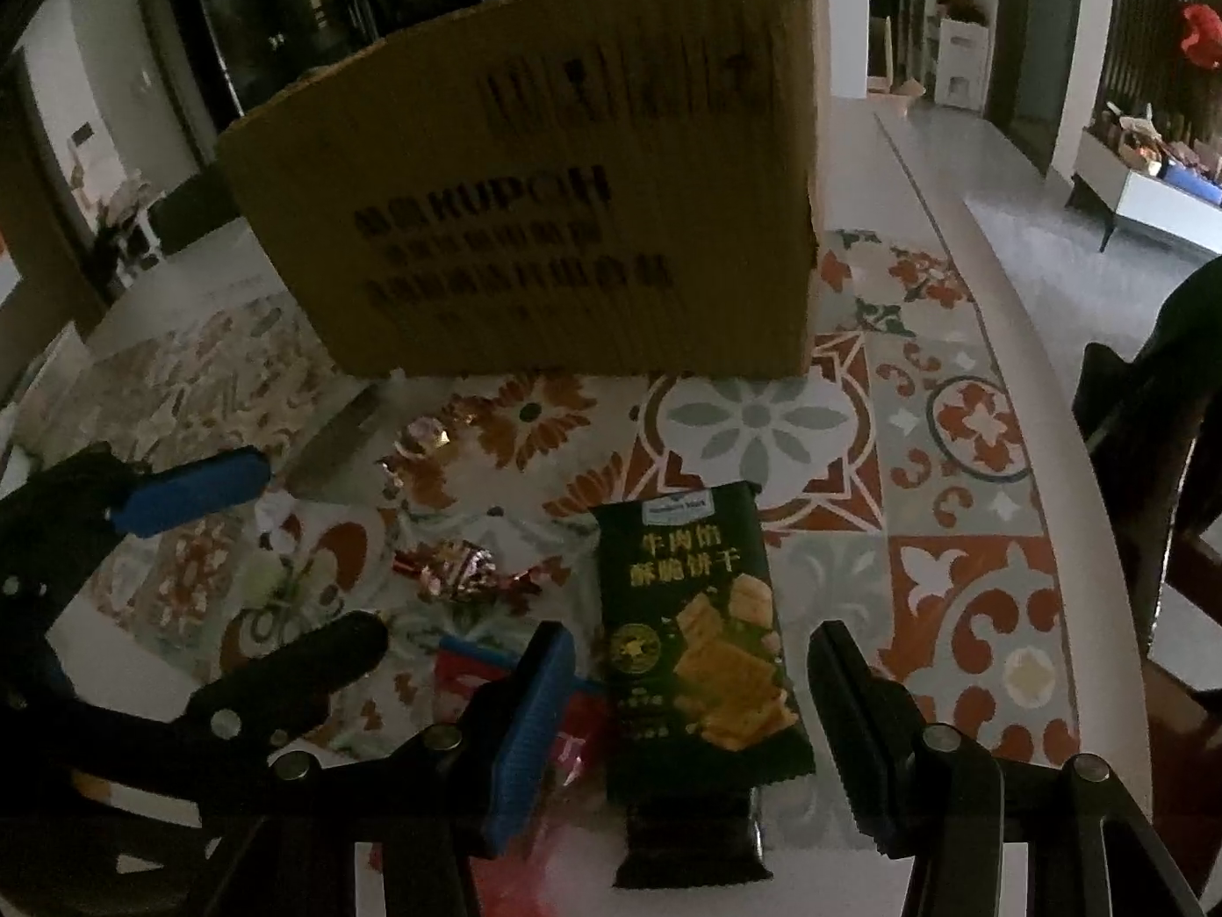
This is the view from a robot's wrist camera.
[request] is the dark green biscuit packet located at [694, 668] too wide for a gripper opening of 2.3 cm?
Options: Yes | No
[reply] Yes
[request] Direction in the image for moving the dark green biscuit packet located at [694, 668] to the brown cardboard box located at [578, 176]? Answer up or down.
Options: up | down
[reply] up
